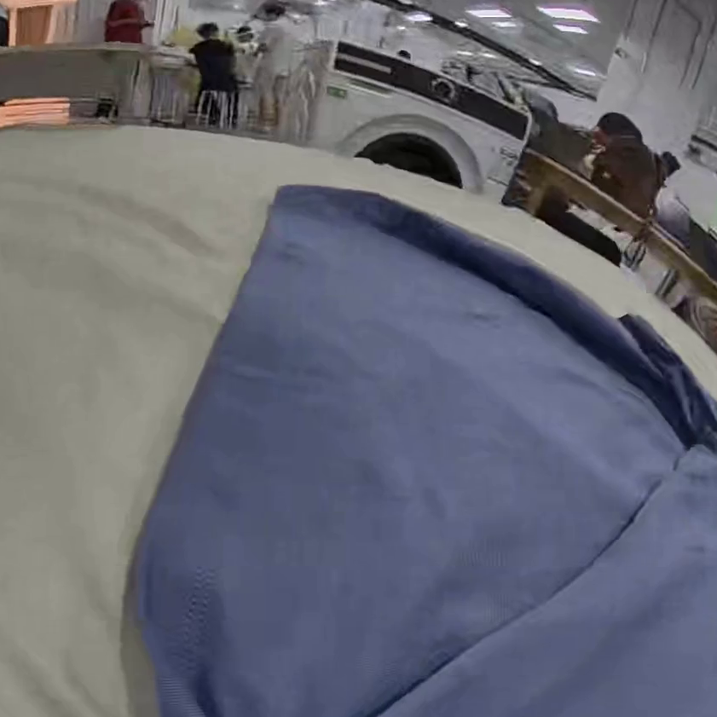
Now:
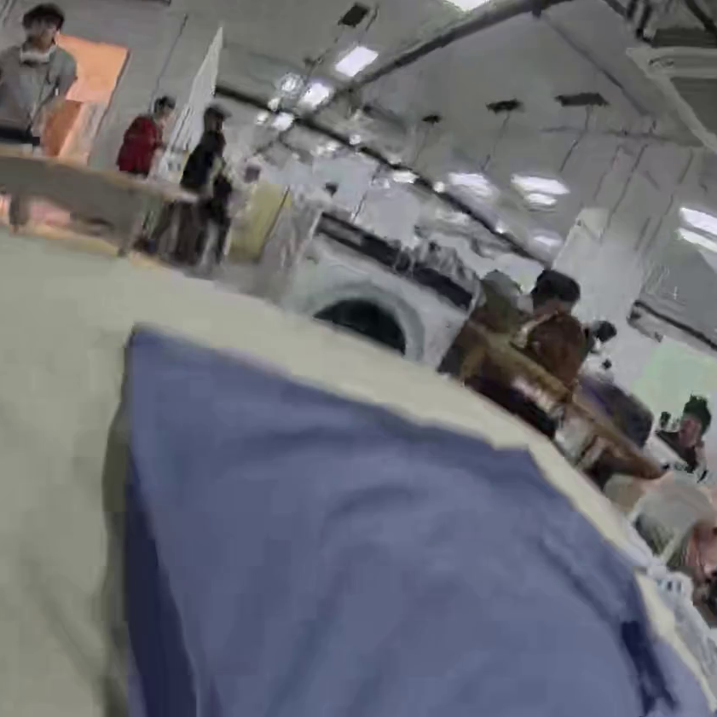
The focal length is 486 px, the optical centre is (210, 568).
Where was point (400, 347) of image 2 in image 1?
[454, 181]
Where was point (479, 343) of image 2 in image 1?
[543, 173]
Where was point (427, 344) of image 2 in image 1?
[485, 177]
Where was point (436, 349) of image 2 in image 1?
[496, 181]
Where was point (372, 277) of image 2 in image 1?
[411, 107]
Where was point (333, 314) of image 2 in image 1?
[373, 151]
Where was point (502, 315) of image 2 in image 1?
[561, 144]
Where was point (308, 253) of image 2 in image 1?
[332, 88]
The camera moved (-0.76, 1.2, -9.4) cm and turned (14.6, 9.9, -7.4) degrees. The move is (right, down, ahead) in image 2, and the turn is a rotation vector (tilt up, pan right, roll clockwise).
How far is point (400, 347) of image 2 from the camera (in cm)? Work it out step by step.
Match in image 1: (454, 181)
Lens distortion: too large to triangulate
Depth by eye ~ 139.0 cm
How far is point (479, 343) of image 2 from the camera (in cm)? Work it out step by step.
Match in image 1: (543, 173)
Lens distortion: too large to triangulate
Depth by eye ~ 134.6 cm
